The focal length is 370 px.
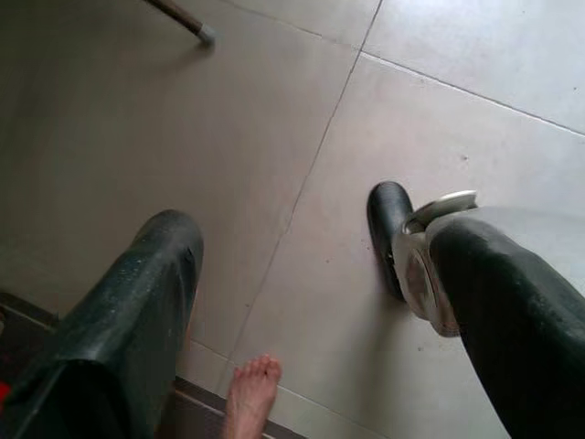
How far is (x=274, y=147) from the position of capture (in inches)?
25.60

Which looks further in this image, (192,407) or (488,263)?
(192,407)

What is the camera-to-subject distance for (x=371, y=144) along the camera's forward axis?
62.3cm

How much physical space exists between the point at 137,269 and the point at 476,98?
647 mm

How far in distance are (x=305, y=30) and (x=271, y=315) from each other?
499 millimetres

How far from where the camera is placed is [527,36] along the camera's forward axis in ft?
1.887

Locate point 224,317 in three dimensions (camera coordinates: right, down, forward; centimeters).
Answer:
(-12.9, 18.2, 68.6)

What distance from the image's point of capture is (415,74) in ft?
1.991

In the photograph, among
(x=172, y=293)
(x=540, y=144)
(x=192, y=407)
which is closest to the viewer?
(x=172, y=293)

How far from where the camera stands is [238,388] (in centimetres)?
62.2

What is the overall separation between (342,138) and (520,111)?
0.281m

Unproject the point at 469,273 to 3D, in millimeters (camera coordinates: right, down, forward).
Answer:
(39, 12, 84)

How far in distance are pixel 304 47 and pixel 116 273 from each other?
0.644m

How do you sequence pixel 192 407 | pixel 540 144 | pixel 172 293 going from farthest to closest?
pixel 192 407 > pixel 540 144 > pixel 172 293

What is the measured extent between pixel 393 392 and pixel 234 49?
2.148 feet

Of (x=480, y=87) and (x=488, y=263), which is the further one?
(x=480, y=87)

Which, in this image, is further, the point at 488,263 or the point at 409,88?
the point at 409,88

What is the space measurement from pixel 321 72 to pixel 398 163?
20.1cm

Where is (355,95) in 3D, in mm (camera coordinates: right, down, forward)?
(101, -207, 624)

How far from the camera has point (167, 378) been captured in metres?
0.078

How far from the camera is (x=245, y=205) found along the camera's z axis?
667 mm

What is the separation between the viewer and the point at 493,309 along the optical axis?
7.4cm

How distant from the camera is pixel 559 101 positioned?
0.572 metres
